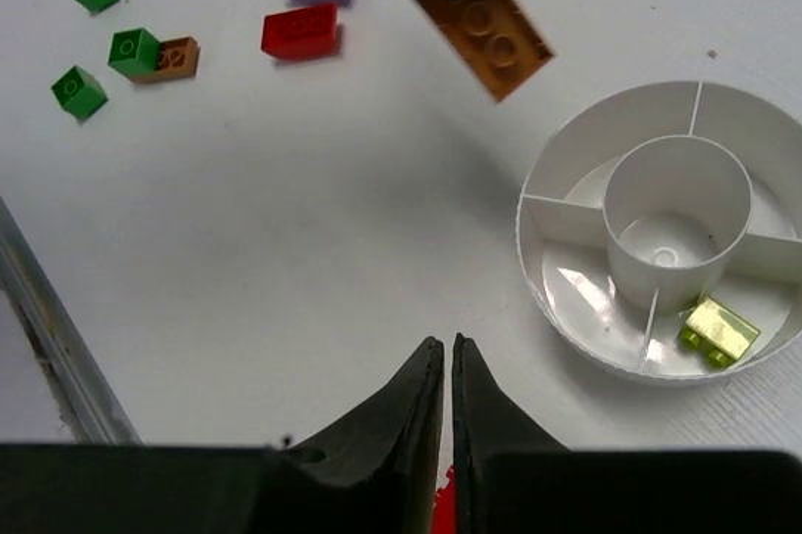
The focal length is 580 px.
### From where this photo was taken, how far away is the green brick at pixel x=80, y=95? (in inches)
19.8 in

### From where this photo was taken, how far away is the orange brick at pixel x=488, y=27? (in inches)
9.4 in

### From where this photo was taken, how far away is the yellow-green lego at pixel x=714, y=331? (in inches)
11.3 in

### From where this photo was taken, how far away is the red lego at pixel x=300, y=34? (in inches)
17.9 in

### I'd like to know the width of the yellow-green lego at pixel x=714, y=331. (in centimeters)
3.1 cm

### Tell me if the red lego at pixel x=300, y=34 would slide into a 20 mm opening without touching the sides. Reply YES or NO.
NO

